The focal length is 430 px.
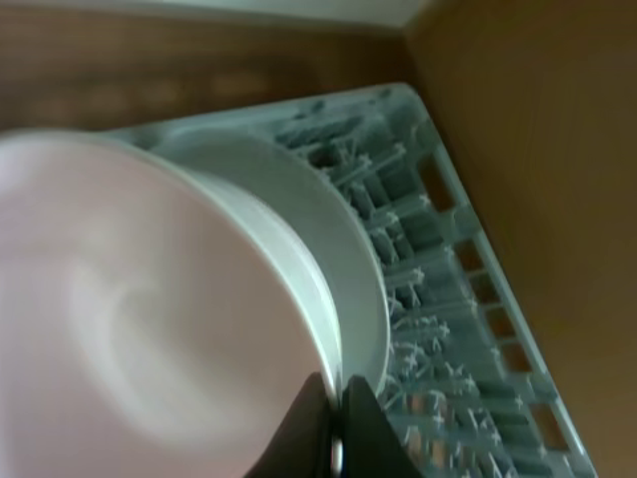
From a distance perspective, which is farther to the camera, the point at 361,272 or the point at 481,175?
the point at 481,175

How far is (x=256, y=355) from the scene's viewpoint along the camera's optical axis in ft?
0.44

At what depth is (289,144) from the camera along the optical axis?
0.40 meters

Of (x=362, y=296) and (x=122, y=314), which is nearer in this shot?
(x=122, y=314)

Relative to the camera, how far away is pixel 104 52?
35.9cm

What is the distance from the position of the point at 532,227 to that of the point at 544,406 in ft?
0.83

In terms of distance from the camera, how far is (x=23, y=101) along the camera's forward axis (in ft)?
1.02

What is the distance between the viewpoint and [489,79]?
0.59 meters

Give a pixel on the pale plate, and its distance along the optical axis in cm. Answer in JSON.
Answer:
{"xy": [333, 252], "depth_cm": 20.2}

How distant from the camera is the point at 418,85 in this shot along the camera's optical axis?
2.092 ft

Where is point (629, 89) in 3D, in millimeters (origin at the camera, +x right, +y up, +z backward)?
(357, 171, -479)

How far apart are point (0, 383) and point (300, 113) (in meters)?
0.26

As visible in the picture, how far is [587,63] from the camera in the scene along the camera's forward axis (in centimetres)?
50.3

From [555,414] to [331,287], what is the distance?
36.1 cm

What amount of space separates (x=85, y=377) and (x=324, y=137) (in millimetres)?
336

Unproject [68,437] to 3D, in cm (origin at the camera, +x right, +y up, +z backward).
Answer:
(-8.0, -6.4, -13.9)

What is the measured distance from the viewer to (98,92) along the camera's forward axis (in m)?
0.35
